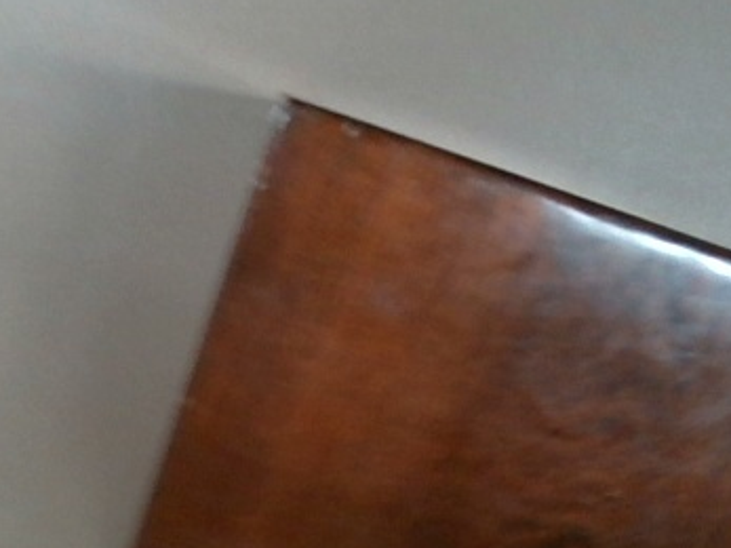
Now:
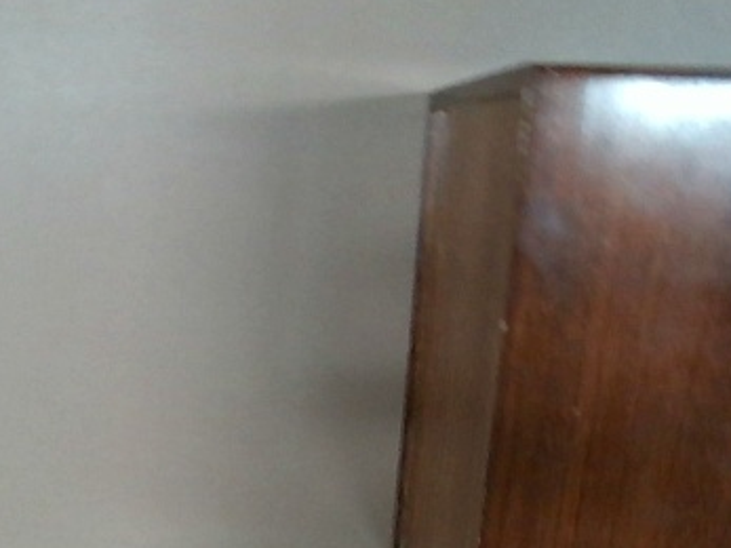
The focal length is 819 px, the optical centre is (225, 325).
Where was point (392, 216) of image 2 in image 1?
[208, 228]
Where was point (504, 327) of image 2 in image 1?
[186, 399]
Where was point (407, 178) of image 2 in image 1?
[234, 191]
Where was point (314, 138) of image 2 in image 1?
[143, 116]
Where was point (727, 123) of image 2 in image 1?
[501, 238]
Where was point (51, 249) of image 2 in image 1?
out of view
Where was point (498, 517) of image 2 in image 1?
out of view
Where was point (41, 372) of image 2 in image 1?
out of view
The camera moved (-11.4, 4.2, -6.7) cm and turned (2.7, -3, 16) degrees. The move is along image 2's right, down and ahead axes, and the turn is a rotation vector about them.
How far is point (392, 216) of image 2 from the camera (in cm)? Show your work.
Match in image 1: (208, 228)
Lens distortion: small
Corrected for the turn = (208, 228) rotated by (-2.7, 3, -16) degrees = (230, 269)
Parallax in x = 230 - 392 = -162 px
Pixels from centre = 230 - 225 = 5 px
Depth = (focal length * move right - pixels from centre * move ahead) / parallax = (819 * (-11.4) - 5 * (-6.7)) / (-162) = (-9336.6 - (-33.5)) / (-162) = -9303.1 / (-162) = 57.4 cm
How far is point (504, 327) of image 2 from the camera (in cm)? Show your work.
Match in image 1: (186, 399)
Lens distortion: small
Corrected for the turn = (186, 399) rotated by (-2.7, 3, -16) degrees = (256, 440)
Parallax in x = 256 - 504 = -248 px
Pixels from centre = 256 - 225 = 31 px
Depth = (focal length * move right - pixels from centre * move ahead) / parallax = (819 * (-11.4) - 31 * (-6.7)) / (-248) = (-9336.6 - (-207.7)) / (-248) = -9128.9 / (-248) = 36.8 cm
